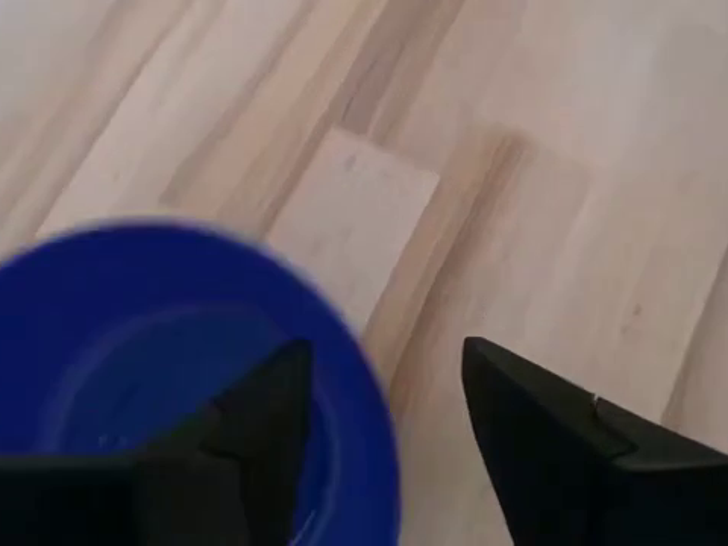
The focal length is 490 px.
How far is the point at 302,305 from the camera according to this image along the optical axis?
13.7 centimetres

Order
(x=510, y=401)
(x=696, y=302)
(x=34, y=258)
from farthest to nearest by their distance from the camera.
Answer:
(x=696, y=302) → (x=34, y=258) → (x=510, y=401)

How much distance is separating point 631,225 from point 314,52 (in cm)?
12.5

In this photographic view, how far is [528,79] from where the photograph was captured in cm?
17.7

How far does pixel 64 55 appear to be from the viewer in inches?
6.92

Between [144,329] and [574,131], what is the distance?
157 mm

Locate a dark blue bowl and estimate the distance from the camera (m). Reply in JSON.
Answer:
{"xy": [116, 378], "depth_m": 0.148}

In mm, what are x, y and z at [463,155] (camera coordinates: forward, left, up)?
(170, -34, 40)

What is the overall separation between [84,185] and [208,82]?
56 mm

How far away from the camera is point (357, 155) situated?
169 millimetres

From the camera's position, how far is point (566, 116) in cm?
17.4

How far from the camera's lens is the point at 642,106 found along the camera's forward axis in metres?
0.176

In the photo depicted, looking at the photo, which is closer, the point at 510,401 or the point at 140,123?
the point at 510,401

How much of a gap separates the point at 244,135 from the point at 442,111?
0.228 feet

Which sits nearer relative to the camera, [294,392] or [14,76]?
[294,392]

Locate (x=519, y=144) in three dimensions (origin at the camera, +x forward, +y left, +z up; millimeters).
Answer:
(171, -53, 44)

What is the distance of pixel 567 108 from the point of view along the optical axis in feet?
0.574

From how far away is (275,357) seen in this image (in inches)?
3.66
